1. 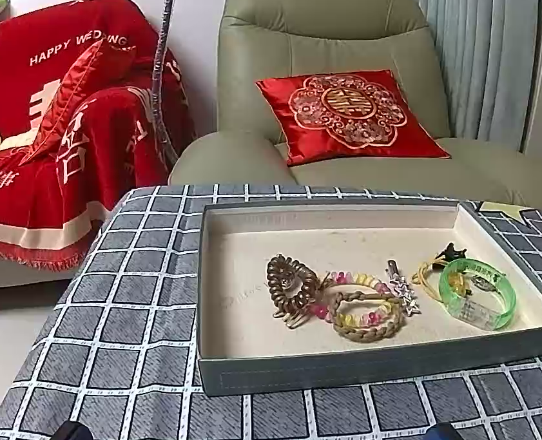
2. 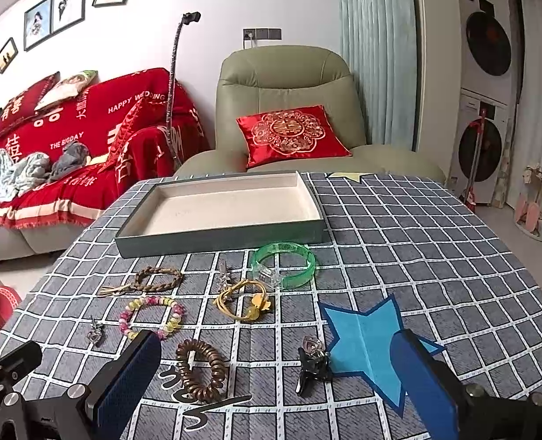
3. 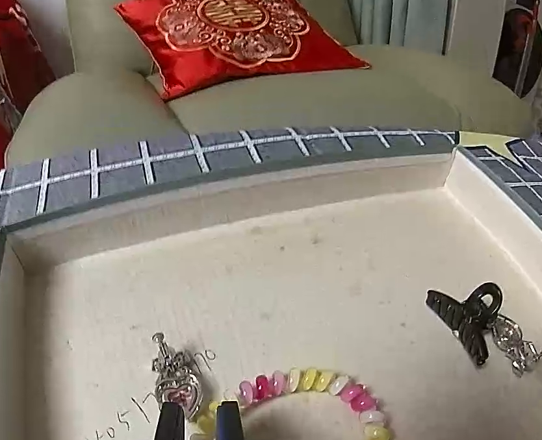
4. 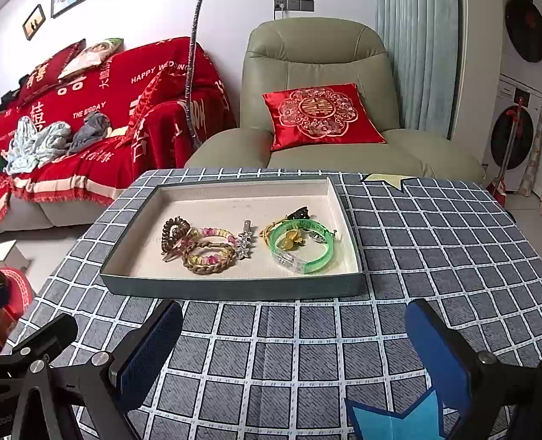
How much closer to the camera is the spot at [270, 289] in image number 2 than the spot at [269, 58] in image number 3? 43.4 cm
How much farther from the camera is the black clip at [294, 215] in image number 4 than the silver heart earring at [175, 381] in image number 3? 21.1 cm
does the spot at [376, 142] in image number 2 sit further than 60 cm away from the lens yes
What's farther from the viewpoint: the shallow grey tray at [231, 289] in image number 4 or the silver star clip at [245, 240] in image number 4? the silver star clip
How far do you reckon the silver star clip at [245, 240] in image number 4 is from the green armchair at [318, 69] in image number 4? 111.1 cm
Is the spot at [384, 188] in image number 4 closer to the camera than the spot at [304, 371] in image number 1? no
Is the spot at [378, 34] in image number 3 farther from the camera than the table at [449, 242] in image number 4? yes
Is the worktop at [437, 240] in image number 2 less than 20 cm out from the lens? no
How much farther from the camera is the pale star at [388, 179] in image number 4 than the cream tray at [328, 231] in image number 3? 24.6 cm
